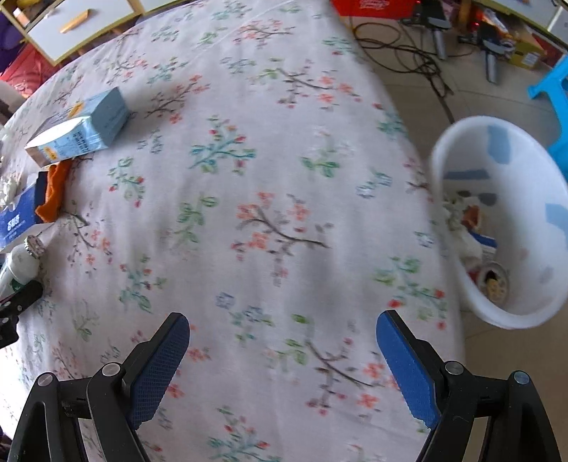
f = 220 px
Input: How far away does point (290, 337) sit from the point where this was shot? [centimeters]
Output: about 13.3 cm
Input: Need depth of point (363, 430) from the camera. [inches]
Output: about 4.6 in
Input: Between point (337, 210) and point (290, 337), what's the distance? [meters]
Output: about 0.077 m
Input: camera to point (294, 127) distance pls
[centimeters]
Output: about 15.3 cm
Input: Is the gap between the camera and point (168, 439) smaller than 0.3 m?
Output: yes
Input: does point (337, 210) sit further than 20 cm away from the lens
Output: no
